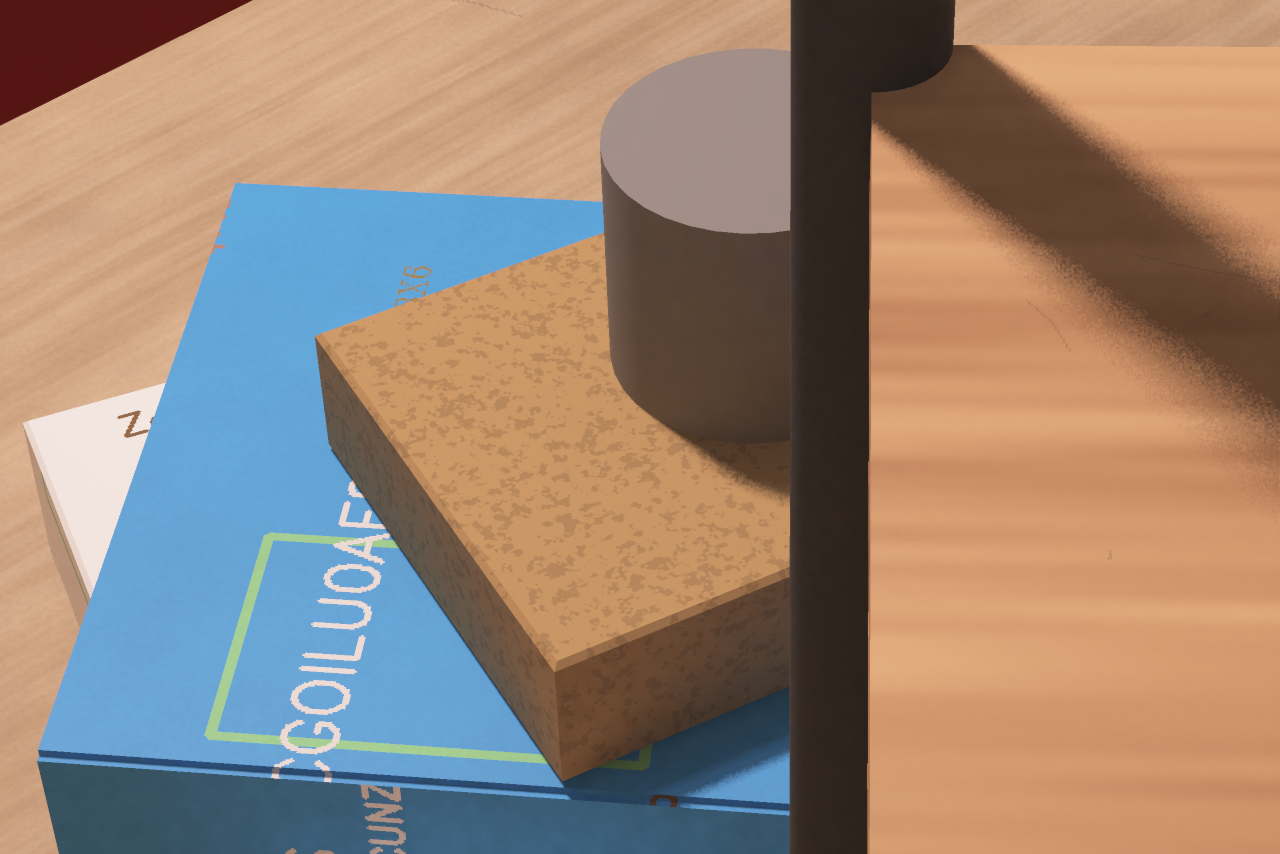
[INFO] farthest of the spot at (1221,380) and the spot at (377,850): the spot at (377,850)
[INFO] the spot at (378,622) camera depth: 41.4 cm
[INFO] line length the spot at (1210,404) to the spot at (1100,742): 3.1 cm
